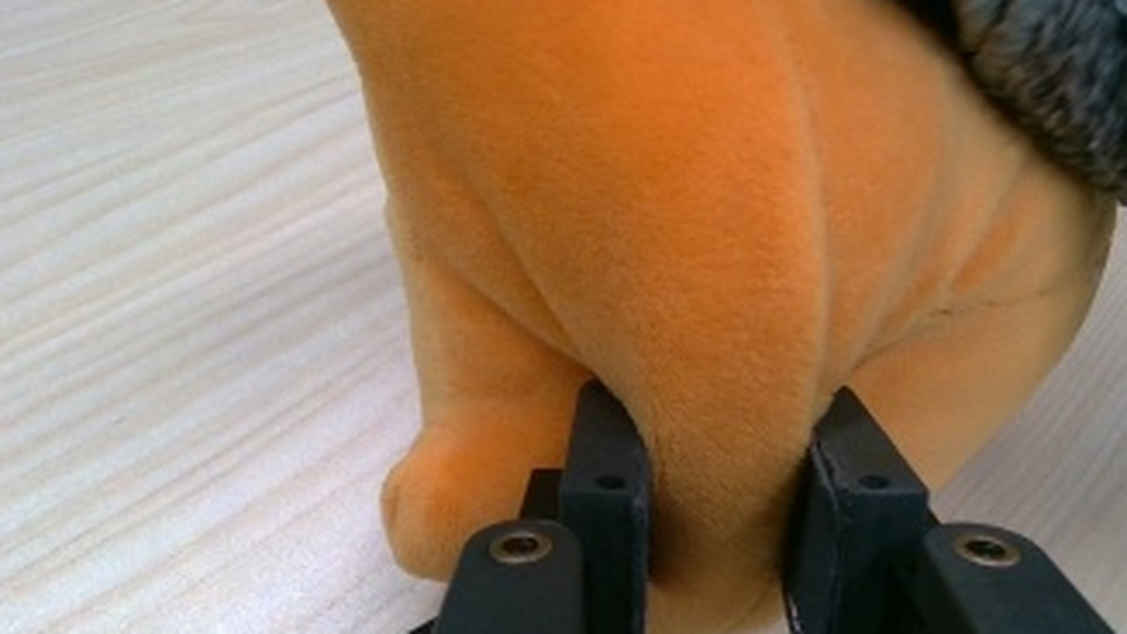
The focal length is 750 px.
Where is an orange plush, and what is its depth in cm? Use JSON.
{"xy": [725, 215], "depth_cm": 7.1}
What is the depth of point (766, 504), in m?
0.084
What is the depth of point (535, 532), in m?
0.068
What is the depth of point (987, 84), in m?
0.084
